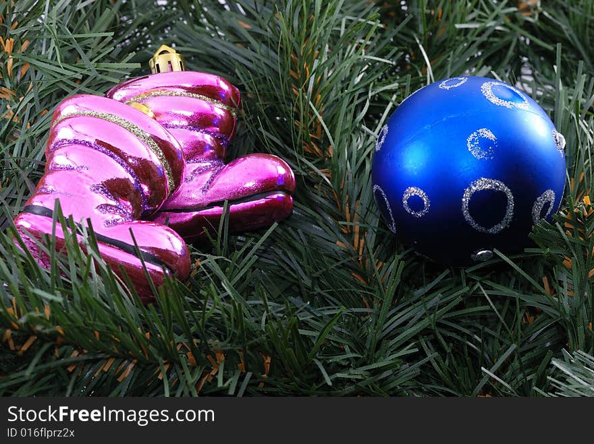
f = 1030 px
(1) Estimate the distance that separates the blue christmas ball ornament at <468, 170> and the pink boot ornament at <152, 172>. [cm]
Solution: 9.5 centimeters.
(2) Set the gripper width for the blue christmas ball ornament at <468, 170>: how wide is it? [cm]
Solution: 6.0 centimeters.
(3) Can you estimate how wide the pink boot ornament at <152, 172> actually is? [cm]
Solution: 7.9 centimeters.
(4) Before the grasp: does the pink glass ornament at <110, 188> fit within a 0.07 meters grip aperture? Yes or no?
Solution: Yes.
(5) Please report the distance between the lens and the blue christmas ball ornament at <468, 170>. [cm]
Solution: 31.1 centimeters.
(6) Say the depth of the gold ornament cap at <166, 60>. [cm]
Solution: 35.0 centimeters.
